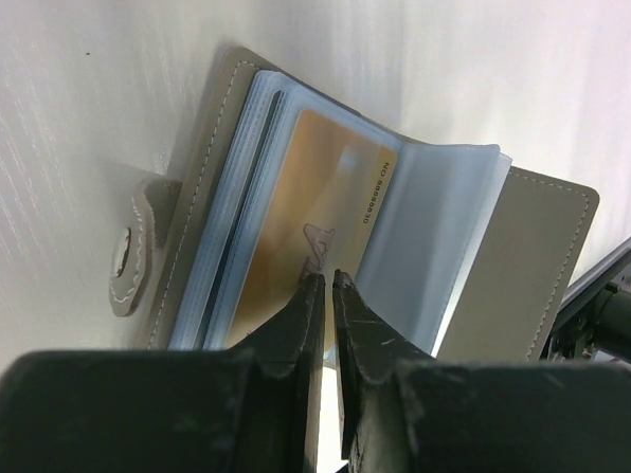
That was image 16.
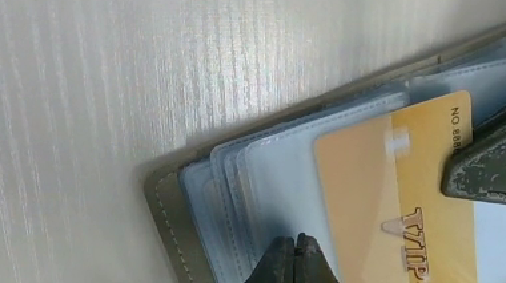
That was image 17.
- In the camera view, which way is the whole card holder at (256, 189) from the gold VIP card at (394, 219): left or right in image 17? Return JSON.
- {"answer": "left"}
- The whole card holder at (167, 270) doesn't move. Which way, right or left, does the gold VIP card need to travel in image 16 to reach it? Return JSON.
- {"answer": "left"}
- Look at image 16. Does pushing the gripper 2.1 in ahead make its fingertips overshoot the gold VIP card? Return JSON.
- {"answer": true}
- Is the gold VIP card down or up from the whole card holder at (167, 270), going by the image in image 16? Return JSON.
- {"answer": "up"}
